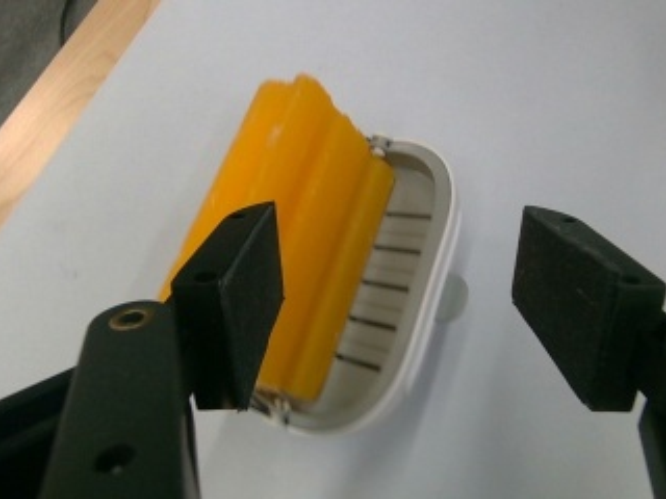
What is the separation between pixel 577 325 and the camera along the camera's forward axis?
8.4 cm

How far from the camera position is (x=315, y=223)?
172mm

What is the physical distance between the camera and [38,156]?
0.293 m

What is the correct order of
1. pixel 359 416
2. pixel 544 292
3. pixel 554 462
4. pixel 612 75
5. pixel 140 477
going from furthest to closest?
pixel 612 75, pixel 554 462, pixel 359 416, pixel 544 292, pixel 140 477

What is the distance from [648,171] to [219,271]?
249 millimetres

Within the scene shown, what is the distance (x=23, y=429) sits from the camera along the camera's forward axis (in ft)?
0.230

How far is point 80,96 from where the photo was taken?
303 mm

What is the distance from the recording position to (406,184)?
0.188 metres

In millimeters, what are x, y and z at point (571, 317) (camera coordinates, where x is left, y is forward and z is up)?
(-47, 86, -13)

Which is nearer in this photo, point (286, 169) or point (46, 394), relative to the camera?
point (46, 394)

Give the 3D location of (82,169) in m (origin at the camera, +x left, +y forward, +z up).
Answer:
(0.144, 0.271, 0.046)

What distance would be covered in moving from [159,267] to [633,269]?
0.223 metres

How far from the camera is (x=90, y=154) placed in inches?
10.77

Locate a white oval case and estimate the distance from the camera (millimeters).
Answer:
(417, 312), 157 millimeters

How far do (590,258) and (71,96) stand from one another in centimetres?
32.7

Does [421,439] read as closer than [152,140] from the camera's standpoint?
Yes

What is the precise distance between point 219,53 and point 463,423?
256 millimetres

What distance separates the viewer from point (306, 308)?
0.170m
